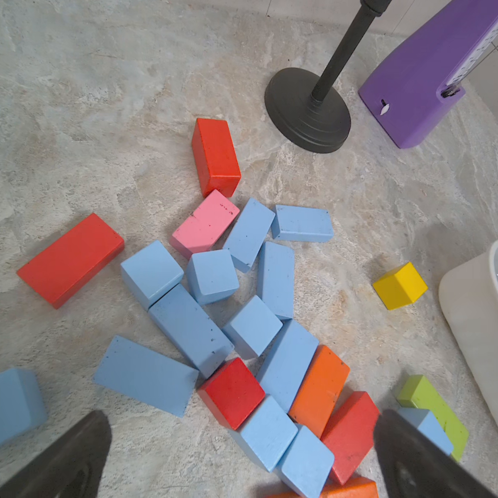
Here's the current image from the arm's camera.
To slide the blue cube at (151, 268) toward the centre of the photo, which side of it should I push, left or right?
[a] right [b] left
b
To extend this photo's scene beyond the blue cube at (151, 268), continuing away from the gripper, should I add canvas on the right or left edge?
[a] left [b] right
a
